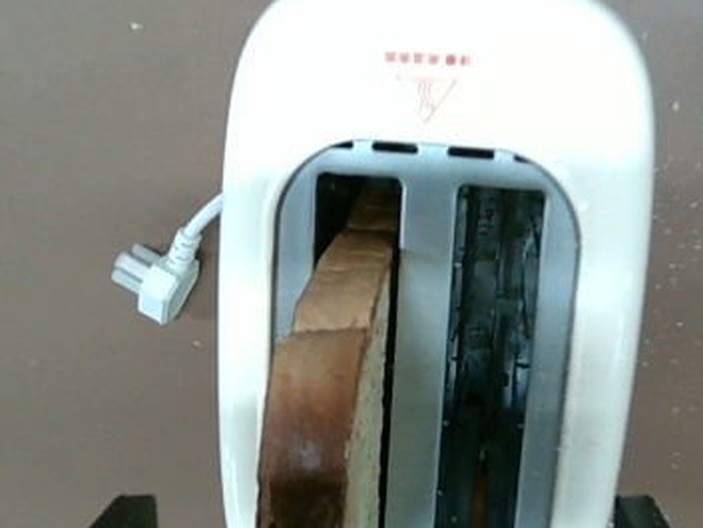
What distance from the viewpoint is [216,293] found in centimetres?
41.6

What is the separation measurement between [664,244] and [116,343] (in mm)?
292

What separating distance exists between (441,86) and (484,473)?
0.122 meters

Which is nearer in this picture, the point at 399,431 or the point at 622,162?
the point at 622,162

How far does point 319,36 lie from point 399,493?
0.142 meters

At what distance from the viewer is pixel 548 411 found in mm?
227

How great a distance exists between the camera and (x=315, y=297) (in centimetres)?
19.5

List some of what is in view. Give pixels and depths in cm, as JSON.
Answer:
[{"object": "toaster", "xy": [439, 162], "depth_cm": 21.8}, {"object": "slice", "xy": [325, 471], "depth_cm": 16.6}]

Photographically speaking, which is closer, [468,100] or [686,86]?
[468,100]

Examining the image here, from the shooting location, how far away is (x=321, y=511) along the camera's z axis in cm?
16.7

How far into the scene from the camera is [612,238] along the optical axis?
0.695 ft

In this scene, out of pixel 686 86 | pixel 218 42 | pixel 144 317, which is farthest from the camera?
pixel 144 317

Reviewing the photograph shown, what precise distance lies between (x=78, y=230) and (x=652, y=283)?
29.8 cm

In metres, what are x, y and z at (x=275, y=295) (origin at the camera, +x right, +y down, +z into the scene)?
(-0.022, 0.009, 0.236)

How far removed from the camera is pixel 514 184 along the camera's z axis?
21.6 cm

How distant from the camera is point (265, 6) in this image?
0.373 meters

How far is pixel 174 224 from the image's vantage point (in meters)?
0.411

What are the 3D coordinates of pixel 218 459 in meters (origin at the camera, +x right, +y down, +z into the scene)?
(-0.072, 0.107, 0.441)
